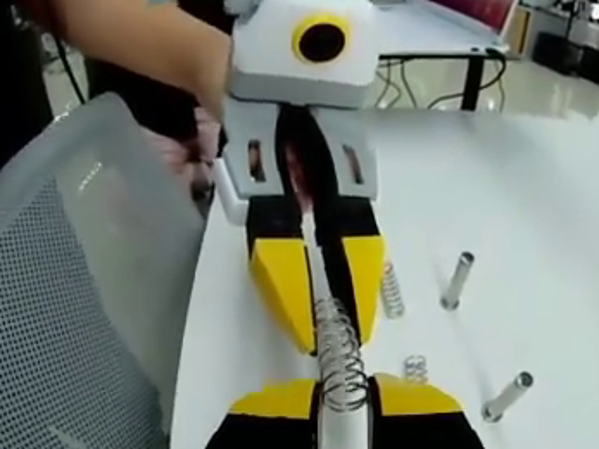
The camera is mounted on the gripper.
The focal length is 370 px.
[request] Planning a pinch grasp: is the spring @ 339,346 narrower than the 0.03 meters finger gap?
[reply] Yes
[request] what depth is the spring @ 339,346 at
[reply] About 0.13 meters from the camera.
